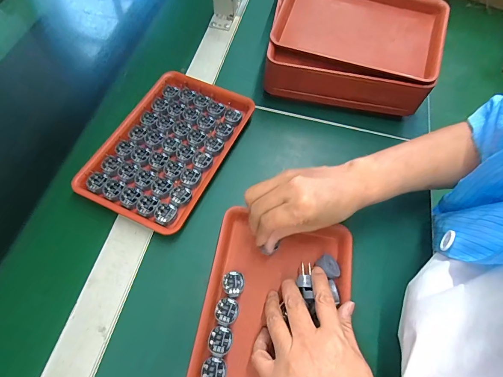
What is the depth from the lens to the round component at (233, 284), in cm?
36.2
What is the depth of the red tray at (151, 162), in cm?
44.5
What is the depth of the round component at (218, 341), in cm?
33.2
